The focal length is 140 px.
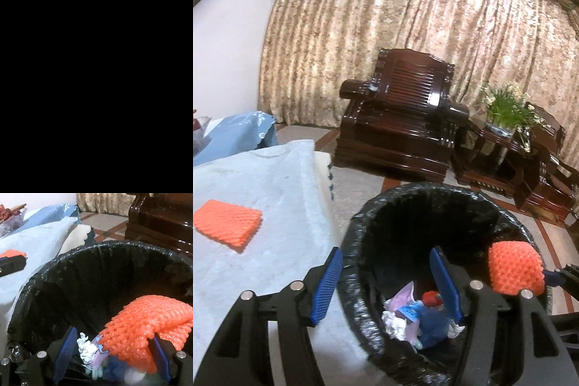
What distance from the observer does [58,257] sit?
0.261 meters

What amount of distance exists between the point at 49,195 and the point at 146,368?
2424mm

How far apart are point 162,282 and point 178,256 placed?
0.211 feet

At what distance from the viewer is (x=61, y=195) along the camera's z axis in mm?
1847

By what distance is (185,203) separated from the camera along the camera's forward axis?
97.1cm

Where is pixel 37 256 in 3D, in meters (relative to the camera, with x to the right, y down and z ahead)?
(-0.150, -0.083, 0.306)

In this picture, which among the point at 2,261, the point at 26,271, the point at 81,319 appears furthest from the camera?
the point at 81,319

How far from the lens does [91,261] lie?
28.6 centimetres

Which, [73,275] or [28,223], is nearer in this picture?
[73,275]

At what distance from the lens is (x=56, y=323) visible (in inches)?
10.47

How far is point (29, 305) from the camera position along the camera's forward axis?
0.671 ft

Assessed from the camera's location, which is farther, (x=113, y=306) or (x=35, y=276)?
(x=113, y=306)

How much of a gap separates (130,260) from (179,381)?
0.261 metres

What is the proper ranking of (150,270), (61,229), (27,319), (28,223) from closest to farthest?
(27,319), (150,270), (61,229), (28,223)

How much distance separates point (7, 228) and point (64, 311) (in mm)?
672

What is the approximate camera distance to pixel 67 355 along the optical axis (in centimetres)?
8.7

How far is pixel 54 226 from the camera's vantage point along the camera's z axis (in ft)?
1.377

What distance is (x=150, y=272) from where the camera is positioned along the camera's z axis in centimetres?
27.0

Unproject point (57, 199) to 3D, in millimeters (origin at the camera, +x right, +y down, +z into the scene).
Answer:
(-720, -1535, 1849)

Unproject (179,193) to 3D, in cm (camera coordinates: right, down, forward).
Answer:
(85.4, -107.2, 96.4)

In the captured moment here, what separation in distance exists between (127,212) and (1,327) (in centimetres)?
215.3

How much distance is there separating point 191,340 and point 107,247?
0.248m

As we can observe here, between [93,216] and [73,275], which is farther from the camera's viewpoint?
[93,216]
